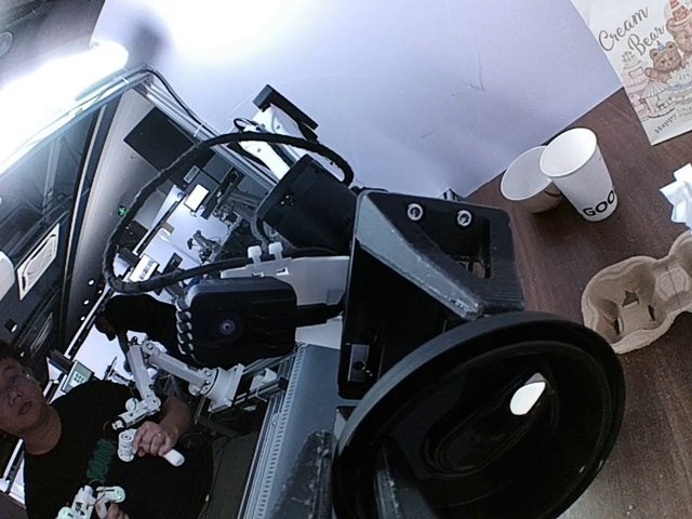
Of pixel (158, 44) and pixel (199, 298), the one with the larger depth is pixel (158, 44).
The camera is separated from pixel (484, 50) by 58.6 centimeters.
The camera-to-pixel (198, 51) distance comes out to 66.7 centimeters.
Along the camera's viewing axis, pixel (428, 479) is 10.4 centimeters out.
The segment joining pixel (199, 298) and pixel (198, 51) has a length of 75.2 centimeters.
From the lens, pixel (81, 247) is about 460.7 centimeters away.
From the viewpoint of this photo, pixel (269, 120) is 38.3 centimeters away.
